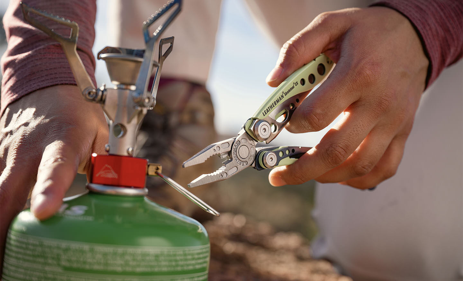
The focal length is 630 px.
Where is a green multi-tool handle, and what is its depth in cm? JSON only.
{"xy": [286, 100], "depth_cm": 41.3}
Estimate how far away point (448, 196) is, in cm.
56.2
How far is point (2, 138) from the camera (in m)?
0.37
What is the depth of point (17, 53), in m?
0.41
